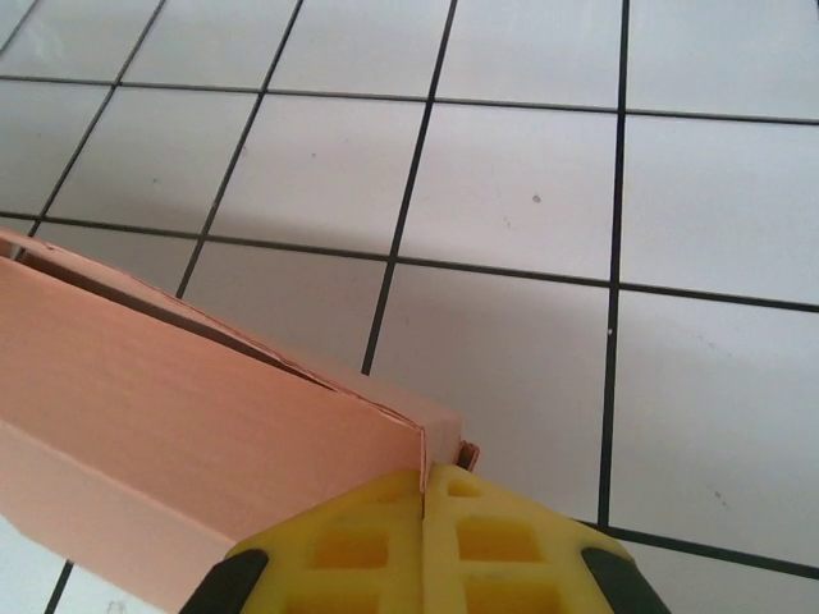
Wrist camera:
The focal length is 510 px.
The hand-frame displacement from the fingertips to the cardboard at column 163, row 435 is 5.3 centimetres left, 0.3 centimetres up and 1.3 centimetres forward.
